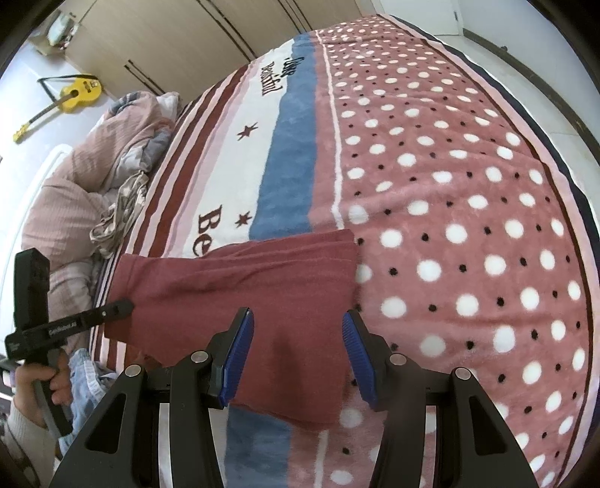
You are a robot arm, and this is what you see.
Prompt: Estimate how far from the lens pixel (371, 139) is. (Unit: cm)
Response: It's roughly 24.4cm from the lens.

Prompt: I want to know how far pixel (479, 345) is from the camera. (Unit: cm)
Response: 11.6cm, roughly.

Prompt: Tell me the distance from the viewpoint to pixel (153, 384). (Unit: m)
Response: 0.064m from the camera.

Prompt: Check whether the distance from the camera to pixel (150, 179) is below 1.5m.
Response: yes

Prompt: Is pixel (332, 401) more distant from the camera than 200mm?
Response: no

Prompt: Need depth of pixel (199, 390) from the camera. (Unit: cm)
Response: Maybe 6.2cm.

